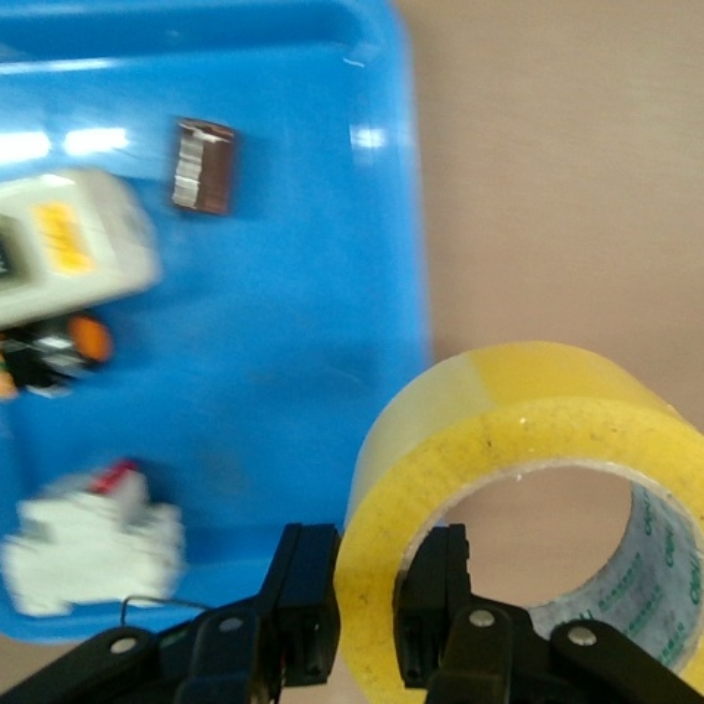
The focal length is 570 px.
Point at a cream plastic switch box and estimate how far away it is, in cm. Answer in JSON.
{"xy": [46, 245], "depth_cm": 24.8}
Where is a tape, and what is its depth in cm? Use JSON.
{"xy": [499, 411], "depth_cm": 11.3}
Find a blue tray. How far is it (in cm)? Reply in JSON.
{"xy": [251, 374], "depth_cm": 32.0}
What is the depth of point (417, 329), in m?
0.289
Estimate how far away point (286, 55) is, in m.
0.280
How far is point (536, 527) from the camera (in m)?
0.353
